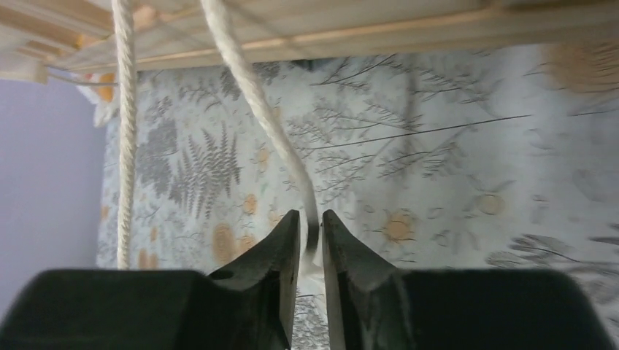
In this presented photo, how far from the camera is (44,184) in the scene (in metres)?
0.589

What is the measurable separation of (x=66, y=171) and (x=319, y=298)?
640 millimetres

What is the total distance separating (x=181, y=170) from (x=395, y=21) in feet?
1.140

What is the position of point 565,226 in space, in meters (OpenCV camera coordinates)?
(0.100, 0.019, 0.123)

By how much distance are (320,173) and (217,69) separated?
188 mm

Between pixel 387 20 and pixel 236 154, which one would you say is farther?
pixel 236 154

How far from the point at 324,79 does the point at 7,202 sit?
654 mm

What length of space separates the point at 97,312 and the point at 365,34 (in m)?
0.074

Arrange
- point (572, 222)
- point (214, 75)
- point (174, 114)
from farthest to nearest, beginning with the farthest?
1. point (174, 114)
2. point (214, 75)
3. point (572, 222)

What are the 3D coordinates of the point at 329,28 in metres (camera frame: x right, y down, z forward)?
(0.004, -0.038, 0.079)

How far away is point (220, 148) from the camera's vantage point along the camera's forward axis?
1.023ft

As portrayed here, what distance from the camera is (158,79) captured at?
446 mm

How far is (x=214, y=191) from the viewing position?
0.313 m

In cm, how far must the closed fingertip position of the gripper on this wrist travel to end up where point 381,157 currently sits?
6.1

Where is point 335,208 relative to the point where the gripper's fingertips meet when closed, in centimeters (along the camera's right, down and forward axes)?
(1.6, 0.1, 5.5)

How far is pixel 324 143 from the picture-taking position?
8.48 inches

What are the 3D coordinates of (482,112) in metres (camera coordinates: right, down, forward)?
(0.080, -0.031, 0.147)

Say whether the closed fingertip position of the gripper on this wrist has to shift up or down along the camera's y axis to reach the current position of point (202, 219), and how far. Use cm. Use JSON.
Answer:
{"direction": "down", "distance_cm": 2.4}

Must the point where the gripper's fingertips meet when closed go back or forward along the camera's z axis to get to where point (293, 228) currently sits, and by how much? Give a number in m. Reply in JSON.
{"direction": "back", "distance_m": 0.033}

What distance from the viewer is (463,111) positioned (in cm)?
15.3

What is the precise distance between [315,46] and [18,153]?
28.00 inches

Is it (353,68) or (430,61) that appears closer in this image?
(430,61)

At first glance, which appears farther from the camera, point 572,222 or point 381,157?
point 381,157

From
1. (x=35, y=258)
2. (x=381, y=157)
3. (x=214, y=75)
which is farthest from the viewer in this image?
(x=35, y=258)

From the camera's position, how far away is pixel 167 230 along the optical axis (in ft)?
1.264

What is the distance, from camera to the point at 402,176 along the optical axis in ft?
0.568

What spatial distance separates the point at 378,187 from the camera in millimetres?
183
